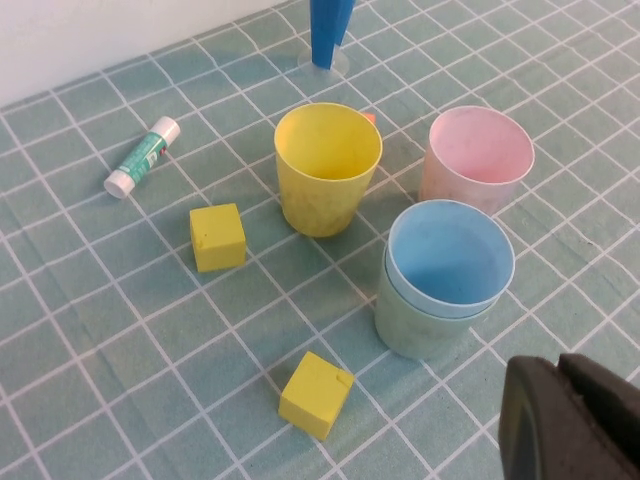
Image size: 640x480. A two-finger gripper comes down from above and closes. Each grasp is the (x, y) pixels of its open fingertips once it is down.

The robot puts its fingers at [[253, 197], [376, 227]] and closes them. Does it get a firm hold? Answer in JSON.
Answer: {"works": false, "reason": "slips"}

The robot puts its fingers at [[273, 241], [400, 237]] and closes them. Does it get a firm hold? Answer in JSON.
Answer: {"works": false, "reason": "misses"}

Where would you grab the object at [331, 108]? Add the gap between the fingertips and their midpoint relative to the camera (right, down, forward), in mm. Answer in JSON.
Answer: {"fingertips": [[264, 158], [383, 178]], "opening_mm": 90, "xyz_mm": [1, -58, 453]}

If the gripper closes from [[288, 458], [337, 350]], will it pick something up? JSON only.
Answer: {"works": false, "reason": "blocked"}

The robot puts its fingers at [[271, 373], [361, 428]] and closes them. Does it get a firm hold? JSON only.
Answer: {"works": true}

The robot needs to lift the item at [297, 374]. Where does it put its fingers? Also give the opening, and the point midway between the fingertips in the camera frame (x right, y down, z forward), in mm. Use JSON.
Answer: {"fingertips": [[276, 380], [353, 423]], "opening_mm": 58, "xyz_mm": [-5, 103, 403]}

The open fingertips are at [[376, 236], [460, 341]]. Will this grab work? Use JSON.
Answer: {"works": true}

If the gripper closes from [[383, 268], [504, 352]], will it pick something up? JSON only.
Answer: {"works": false, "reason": "finger_hits_object"}

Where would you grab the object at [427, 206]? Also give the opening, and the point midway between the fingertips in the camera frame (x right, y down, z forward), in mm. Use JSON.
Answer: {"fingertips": [[377, 241], [507, 305]], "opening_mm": 90, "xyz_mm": [75, 16, 388]}

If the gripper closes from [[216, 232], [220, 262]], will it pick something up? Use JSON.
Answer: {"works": false, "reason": "too_narrow"}

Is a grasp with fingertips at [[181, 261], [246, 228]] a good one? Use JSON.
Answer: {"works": true}

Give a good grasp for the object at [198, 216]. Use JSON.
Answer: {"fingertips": [[185, 229], [253, 265]]}

